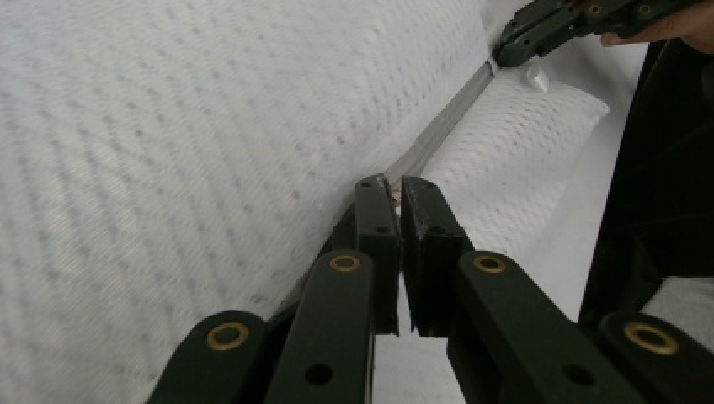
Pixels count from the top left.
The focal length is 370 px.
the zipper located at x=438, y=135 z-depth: 17.6 centimetres
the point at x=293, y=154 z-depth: 12.7 centimetres
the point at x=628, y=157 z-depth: 34.8 centimetres
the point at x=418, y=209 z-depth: 9.4 centimetres
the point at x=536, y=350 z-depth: 5.2 centimetres
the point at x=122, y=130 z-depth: 10.2 centimetres
